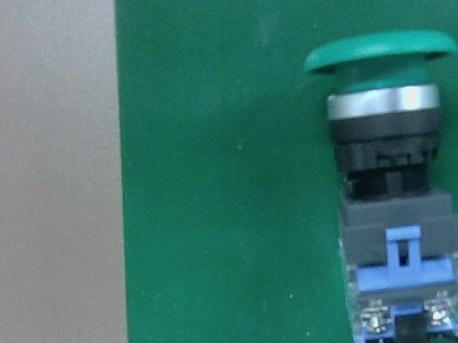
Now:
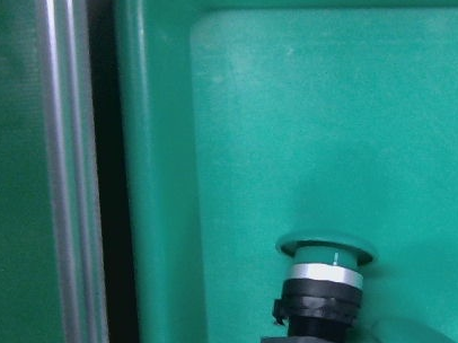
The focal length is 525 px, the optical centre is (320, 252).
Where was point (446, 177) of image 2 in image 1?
out of view
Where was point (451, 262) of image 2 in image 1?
out of view
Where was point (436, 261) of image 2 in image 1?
out of view
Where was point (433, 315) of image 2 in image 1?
out of view
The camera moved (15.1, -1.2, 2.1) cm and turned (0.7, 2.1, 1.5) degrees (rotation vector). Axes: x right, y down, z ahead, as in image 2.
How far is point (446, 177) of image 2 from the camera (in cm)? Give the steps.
Match in image 1: out of view, so can't triangulate
Depth by eye ≈ 21.1 cm
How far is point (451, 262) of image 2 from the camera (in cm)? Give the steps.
Match in image 1: out of view, so can't triangulate
Depth by eye ≈ 21.7 cm
